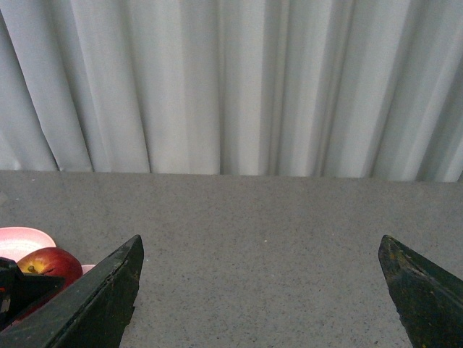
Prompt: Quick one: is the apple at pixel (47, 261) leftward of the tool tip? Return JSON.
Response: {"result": true}

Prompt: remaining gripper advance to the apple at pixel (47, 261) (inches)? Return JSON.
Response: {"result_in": 6.4}

